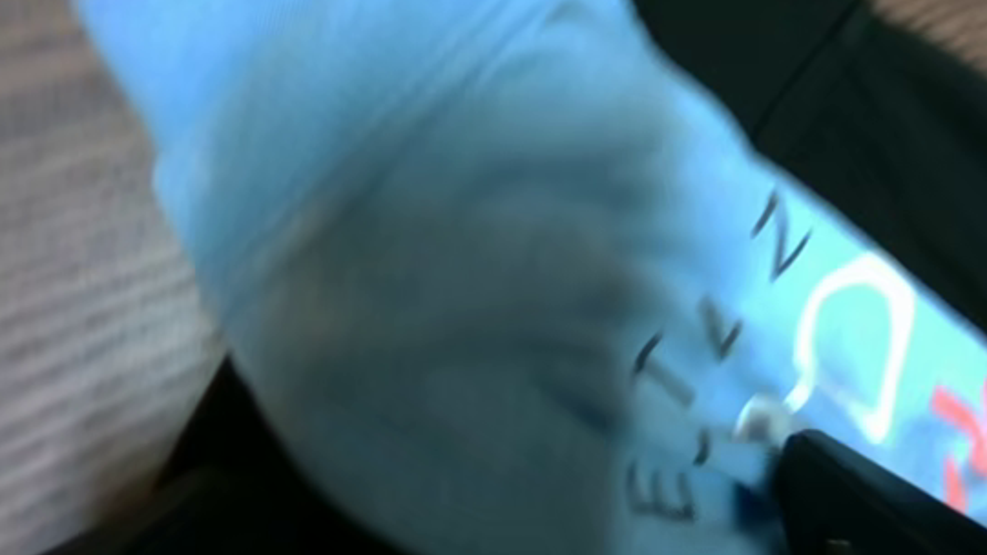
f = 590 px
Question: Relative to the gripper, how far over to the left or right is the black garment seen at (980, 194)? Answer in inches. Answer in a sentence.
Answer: Relative to the jaws, the side-to-side position of the black garment seen at (980, 194) is 4.3 inches to the right.

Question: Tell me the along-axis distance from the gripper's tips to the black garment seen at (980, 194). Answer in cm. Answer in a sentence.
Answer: Along the gripper's pointing direction, the black garment seen at (980, 194) lies ahead of the fingertips by 6.8 centimetres.

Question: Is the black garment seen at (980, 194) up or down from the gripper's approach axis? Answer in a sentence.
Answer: To aim directly at the black garment seen at (980, 194), the end effector must shift, in its own frame, up.

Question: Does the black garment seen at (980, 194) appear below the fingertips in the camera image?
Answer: No.

